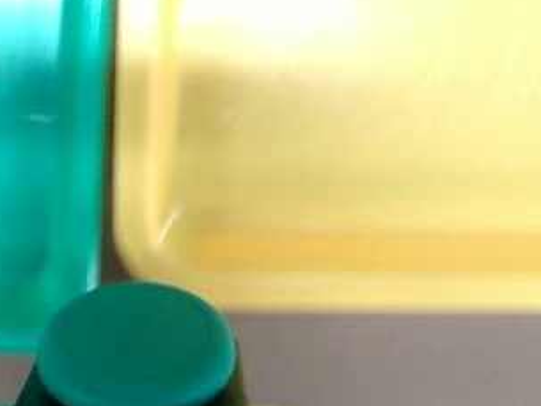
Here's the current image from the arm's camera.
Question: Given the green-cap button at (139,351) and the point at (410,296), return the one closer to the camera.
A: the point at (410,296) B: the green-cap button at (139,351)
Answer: B

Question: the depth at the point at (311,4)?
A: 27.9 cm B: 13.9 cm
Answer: A

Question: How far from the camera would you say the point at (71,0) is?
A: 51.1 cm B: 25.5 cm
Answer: B

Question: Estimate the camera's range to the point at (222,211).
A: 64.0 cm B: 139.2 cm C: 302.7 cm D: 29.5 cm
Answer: D

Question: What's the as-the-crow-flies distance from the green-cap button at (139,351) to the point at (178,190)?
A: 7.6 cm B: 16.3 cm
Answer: B

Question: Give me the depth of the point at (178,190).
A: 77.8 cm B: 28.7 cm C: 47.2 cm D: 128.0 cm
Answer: B

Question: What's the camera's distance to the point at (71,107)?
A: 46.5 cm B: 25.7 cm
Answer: B

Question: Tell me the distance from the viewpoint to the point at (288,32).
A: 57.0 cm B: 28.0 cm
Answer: B

